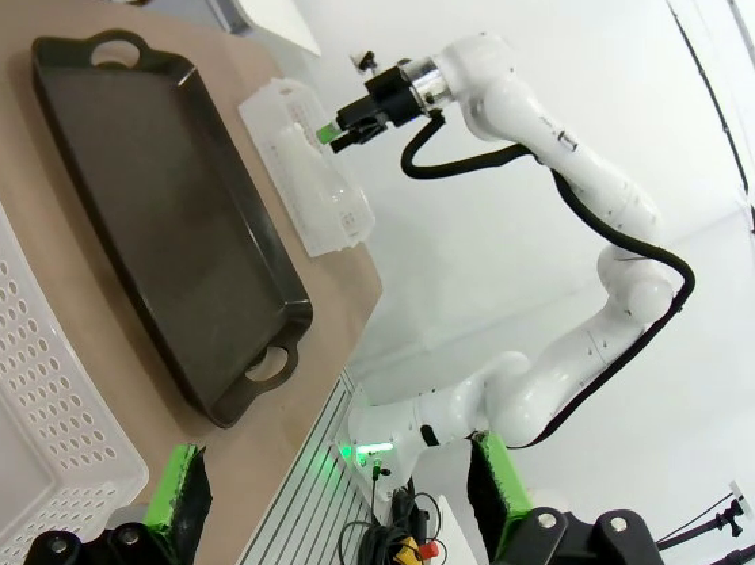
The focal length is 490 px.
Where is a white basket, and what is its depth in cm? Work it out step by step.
Pixel: (325, 203)
Edges: (269, 84), (347, 247)
Span in the image = √((347 − 269)² + (247 − 84)²) = 181 px
True span ≈ 27.8 cm
Distance = focal length × true span ÷ span in the image = 490 × 27.8 ÷ 181 = 75.3 cm
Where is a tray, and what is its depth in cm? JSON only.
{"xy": [183, 226], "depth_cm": 50.1}
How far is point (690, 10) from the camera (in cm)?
105.4
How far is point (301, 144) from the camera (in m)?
0.704
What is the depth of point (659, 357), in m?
1.448
